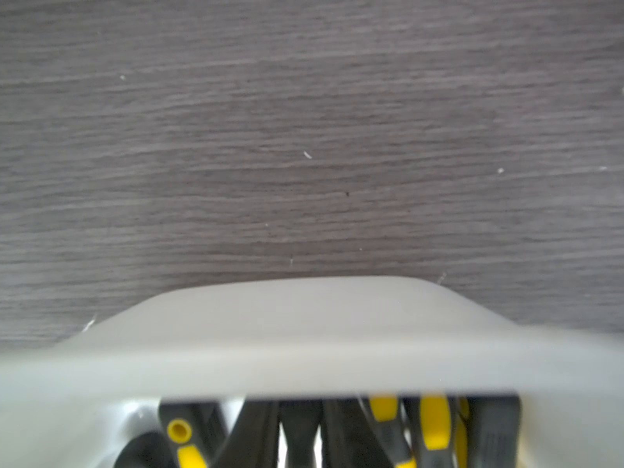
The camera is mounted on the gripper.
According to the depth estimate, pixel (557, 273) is 0.09 meters from the camera.
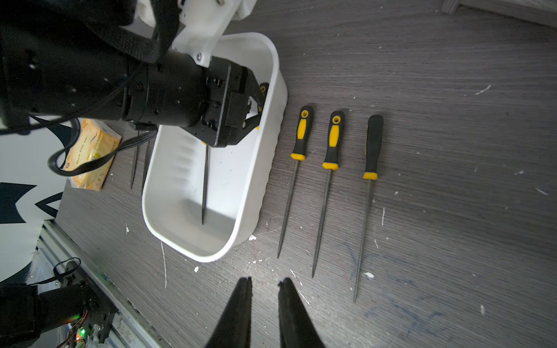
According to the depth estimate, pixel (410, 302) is 0.18 meters from the camera.
